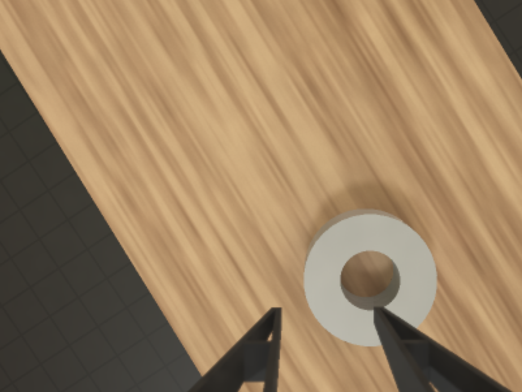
[INFO] distance camera to pixel (345,145): 0.24 metres
[INFO] distance from camera to pixel (354,137): 0.24 metres
[INFO] pixel (258,148) z distance from camera: 0.24 metres
[INFO] pixel (335,29) observed depth: 0.23 metres
[INFO] pixel (134,181) depth: 0.25 metres
[INFO] pixel (370,183) distance from viewpoint: 0.24 metres
[INFO] camera range to pixel (343,345): 0.25 metres
